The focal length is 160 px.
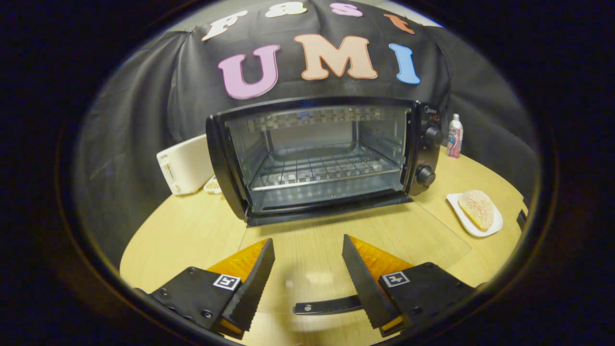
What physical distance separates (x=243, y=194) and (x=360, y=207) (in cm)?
17.4

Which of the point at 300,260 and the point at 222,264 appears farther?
the point at 300,260

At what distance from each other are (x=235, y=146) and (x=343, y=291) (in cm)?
24.0

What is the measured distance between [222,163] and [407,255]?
28.0 centimetres

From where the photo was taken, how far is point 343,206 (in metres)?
0.233

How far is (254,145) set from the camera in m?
0.266

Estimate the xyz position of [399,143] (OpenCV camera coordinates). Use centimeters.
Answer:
(15.2, -7.1, 23.5)

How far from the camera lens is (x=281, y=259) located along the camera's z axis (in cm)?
17.9

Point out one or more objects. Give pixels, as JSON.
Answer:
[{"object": "open toaster oven", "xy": [317, 158]}]

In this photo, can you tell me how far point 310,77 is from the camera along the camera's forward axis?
539mm

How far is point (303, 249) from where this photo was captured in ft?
0.634

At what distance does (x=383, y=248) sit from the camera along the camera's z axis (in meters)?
0.179

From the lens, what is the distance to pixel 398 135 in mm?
232

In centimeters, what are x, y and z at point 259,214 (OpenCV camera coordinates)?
(-7.9, 6.1, 22.9)

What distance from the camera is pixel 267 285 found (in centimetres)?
14.1

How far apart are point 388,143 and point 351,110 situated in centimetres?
14.1

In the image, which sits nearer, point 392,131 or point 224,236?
point 224,236

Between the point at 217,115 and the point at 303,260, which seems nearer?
the point at 217,115
